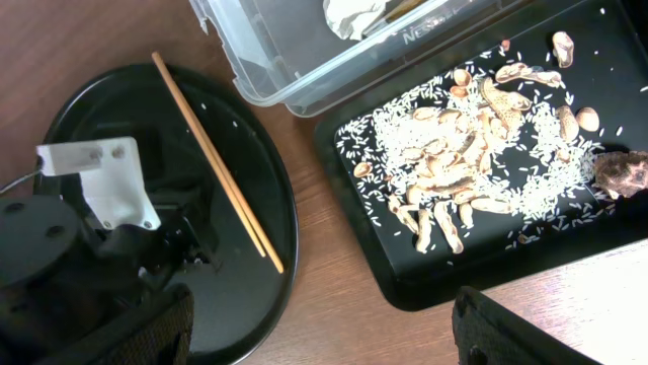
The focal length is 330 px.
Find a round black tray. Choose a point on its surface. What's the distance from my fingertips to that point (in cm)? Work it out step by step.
Where the fingertips would meet: pixel (320, 302), depth ≈ 9.5 cm
Round black tray: pixel (123, 105), depth ≈ 38.8 cm
Ahead = object depth - fingertip depth = 38.8 - 9.5 = 29.3 cm
Right of the fingertips ≈ -23.5 cm
Down from the fingertips ≈ -12.5 cm
Distance = sqrt(ahead^2 + right^2 + down^2) = sqrt(29.3^2 + (-23.5)^2 + (-12.5)^2) = 39.6 cm
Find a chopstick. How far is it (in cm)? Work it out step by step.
Pixel: (235, 196)
Opposite edges: (152, 54), (280, 273)
Apparent span = sqrt((280 - 152)^2 + (273 - 54)^2) = 254 px
True span ≈ 27.1 cm
Distance from the camera = focal length * true span / apparent span = 330 * 27.1 / 254 = 35.2 cm
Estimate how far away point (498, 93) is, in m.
0.276
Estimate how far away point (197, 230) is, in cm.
25.0
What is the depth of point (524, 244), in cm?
28.3
